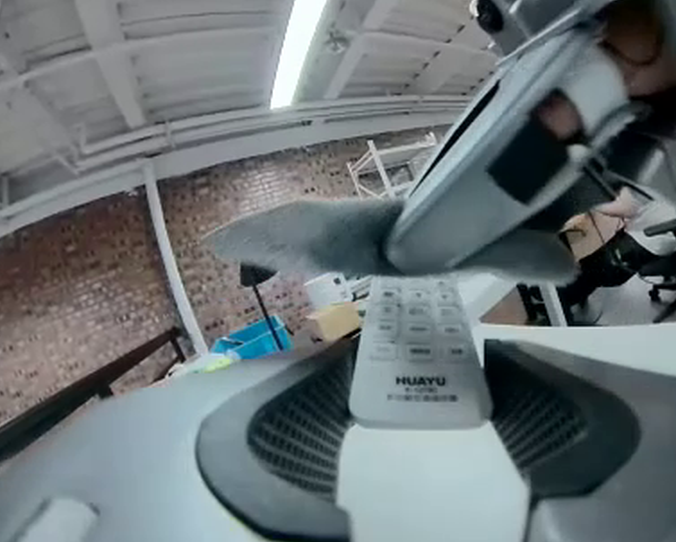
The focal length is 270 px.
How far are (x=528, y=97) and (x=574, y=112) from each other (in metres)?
0.02

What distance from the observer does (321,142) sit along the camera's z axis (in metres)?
3.03

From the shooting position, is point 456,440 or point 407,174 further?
point 407,174

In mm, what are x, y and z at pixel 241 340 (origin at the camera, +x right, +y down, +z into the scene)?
(-439, 316, 1267)

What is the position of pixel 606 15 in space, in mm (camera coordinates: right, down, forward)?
(82, -78, 33)

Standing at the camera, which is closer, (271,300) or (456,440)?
(456,440)

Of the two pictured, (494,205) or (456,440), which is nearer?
(494,205)

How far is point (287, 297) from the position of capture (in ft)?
9.30

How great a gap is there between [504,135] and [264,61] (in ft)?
9.33

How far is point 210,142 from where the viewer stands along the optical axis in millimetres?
2626

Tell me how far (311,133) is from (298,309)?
1.98 metres

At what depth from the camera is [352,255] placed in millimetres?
116

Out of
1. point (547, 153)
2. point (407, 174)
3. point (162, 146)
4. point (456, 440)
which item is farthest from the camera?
point (407, 174)

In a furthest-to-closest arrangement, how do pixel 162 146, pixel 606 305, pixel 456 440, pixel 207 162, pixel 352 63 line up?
pixel 207 162 → pixel 162 146 → pixel 352 63 → pixel 606 305 → pixel 456 440

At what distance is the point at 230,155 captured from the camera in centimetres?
268.8

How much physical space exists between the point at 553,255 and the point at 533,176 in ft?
0.17

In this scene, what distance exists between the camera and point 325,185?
302.1cm

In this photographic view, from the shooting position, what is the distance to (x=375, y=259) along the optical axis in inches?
4.60

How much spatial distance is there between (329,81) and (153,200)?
2028 millimetres

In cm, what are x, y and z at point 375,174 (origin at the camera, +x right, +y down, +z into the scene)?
(43.4, -116.7, 314.7)

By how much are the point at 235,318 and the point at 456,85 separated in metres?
4.56

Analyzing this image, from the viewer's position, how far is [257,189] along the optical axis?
9.174ft

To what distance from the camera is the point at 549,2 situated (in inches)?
1.98
